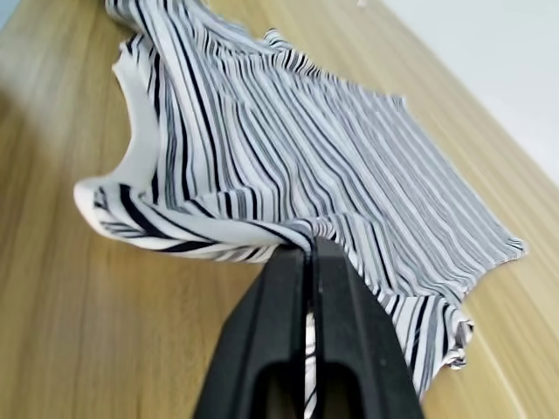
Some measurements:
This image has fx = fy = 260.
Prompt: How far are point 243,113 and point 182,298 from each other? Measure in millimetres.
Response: Roughly 195 mm.

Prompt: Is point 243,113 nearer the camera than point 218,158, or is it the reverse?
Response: Point 218,158, I think.

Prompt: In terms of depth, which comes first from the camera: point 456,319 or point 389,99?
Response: Point 456,319 is nearer.

